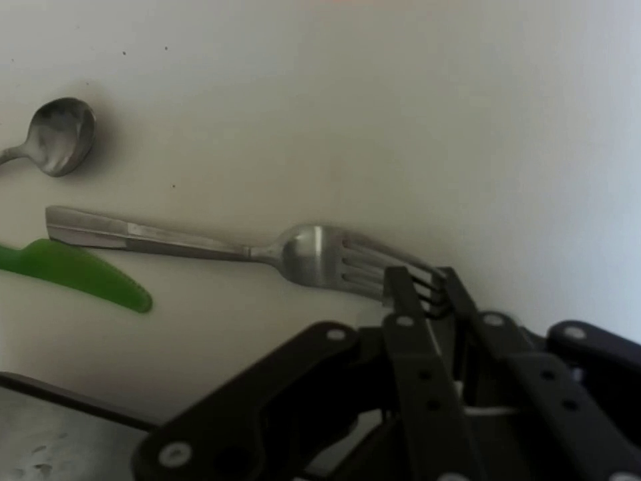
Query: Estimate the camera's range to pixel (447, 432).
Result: around 7.9cm
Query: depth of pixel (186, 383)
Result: around 24.0cm
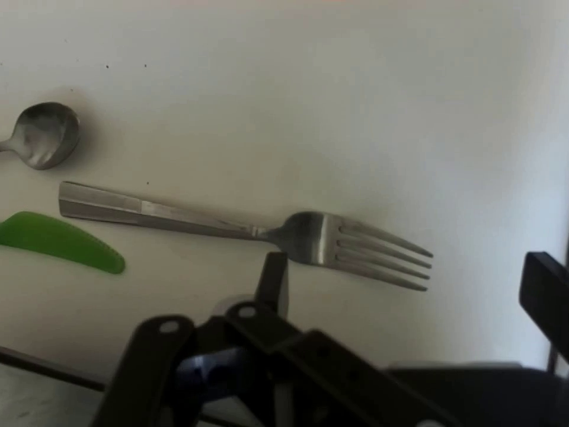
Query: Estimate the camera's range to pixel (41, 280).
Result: around 27.2cm
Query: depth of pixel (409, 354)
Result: around 20.0cm
